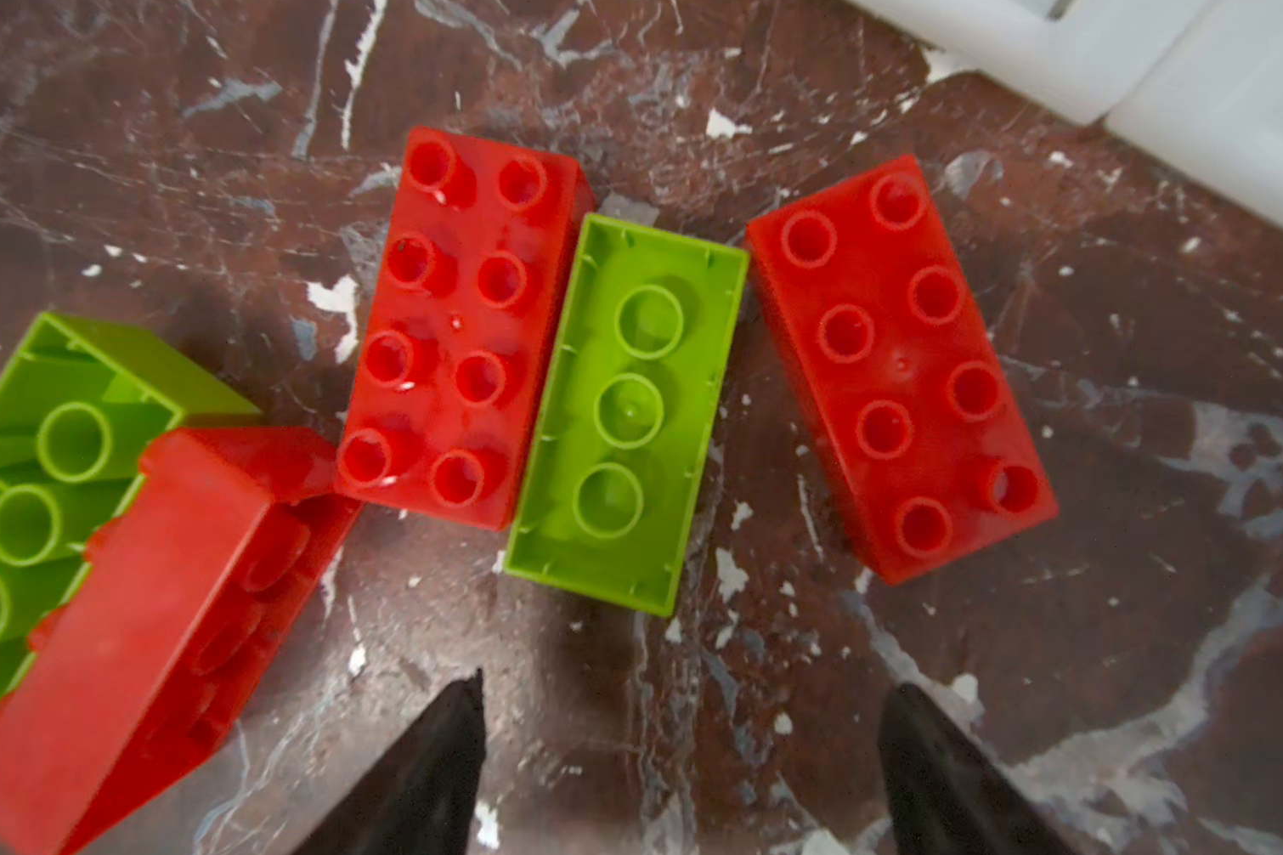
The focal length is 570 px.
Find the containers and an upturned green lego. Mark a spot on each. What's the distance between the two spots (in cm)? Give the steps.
Containers: at (1240, 72), depth ≈ 7.9 cm
Upturned green lego: at (630, 414), depth ≈ 10.7 cm
Difference across the image ≈ 9.8 cm
Depth difference = 10.7 - 7.9 = 2.8 cm
Distance = √(difference across the image² + depth difference²) = √(9.8² + 2.8²) = 10.2 cm
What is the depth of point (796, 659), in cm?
11.4
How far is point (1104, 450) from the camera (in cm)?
11.5
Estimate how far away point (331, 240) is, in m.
0.12
